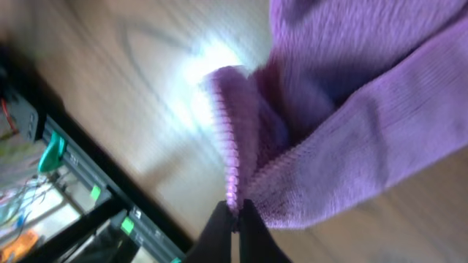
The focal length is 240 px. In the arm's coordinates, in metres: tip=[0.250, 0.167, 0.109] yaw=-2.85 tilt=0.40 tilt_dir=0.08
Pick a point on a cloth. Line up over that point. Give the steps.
Cloth: pixel (345, 115)
Spot straight below the gripper: (279, 140)
Error right in the image ≈ 0.041 m
Error up in the image ≈ 0.021 m
Image right, in the arm's axes = (cos(yaw), sin(yaw)) = (cos(-2.85), sin(-2.85)) = (-0.958, -0.287)
Image up, in the arm's axes = (-sin(yaw), cos(yaw)) = (0.287, -0.958)
Move = error right × image right + error up × image up = 0.041 × (-0.958, -0.287) + 0.021 × (0.287, -0.958) = (-0.033, -0.032) m
Target = tip + move = (0.250, 0.167) + (-0.033, -0.032) = (0.217, 0.135) m
Distance to move = √((-0.033)² + (-0.032)²) = 0.046 m
Lined up before the move (within 0.02 m)? 0.046 ≥ 0.02, so no
